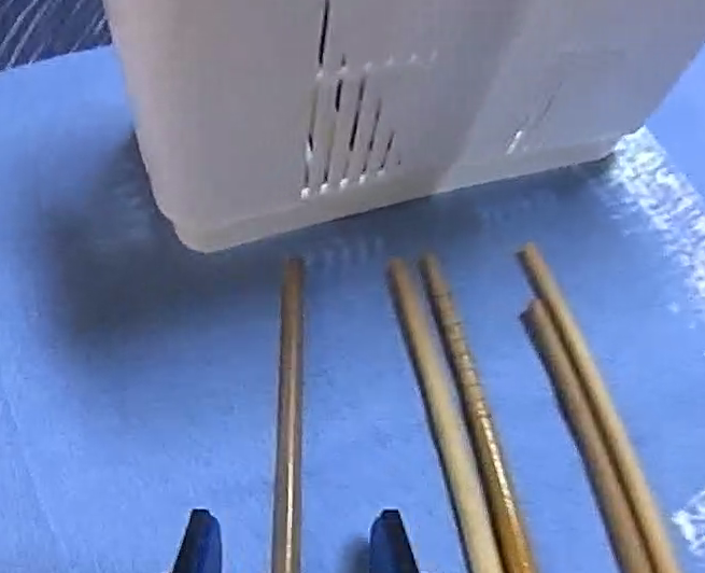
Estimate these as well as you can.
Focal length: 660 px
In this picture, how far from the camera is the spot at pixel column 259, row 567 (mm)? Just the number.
130

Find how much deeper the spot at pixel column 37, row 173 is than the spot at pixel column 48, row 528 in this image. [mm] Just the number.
38

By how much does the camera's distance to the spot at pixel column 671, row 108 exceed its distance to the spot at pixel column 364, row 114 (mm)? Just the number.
82

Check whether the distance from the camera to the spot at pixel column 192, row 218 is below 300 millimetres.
Yes.

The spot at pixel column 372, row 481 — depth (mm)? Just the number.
142

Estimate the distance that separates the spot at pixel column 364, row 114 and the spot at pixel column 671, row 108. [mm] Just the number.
140

